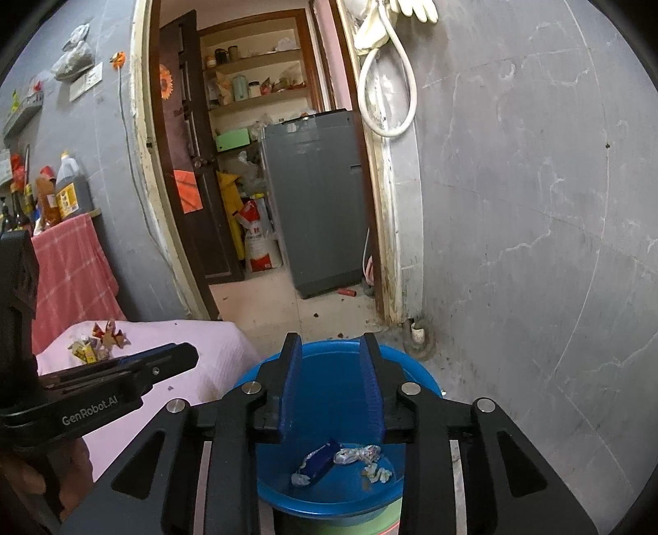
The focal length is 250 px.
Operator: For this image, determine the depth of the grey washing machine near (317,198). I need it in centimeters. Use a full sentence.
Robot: The distance between the lens and the grey washing machine near (317,198) is 109 centimeters.
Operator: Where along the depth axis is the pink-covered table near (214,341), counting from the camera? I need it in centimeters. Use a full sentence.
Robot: From where the picture was taken, the pink-covered table near (214,341) is about 34 centimeters away.
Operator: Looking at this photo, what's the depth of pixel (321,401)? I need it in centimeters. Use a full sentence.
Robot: The distance from the camera to pixel (321,401) is 41 centimeters.
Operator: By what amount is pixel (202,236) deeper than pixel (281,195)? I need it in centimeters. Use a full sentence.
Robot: The extra depth of pixel (202,236) over pixel (281,195) is 41 centimeters.
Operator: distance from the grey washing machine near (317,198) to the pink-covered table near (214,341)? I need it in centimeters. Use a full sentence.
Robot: The segment joining the grey washing machine near (317,198) and the pink-covered table near (214,341) has a length of 88 centimeters.
